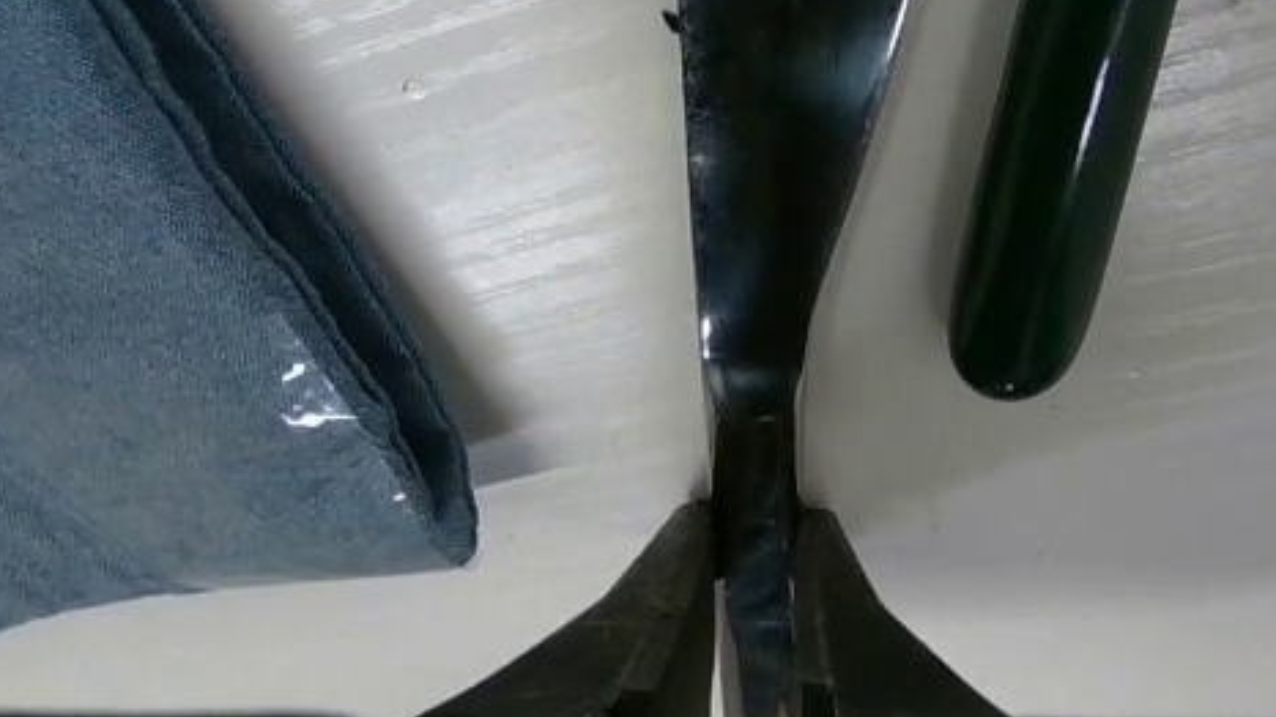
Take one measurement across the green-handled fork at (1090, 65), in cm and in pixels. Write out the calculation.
Real span ≈ 1.4 cm
Endpoints: (1012, 45), (1153, 81)
Span in the image = √((1153 - 1012)² + (81 - 45)²) = 146 px
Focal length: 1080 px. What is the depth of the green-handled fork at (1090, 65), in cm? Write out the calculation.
Depth = focal length · real span / span in the image = 1080 · 1.4 / 146 = 10.4 cm
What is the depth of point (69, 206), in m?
0.11
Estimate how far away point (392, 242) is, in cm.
11.7
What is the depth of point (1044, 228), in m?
0.11
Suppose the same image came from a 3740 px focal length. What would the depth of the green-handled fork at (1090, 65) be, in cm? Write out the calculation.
Depth = focal length · real span / span in the image = 3740 · 1.4 / 146 = 35.9 cm
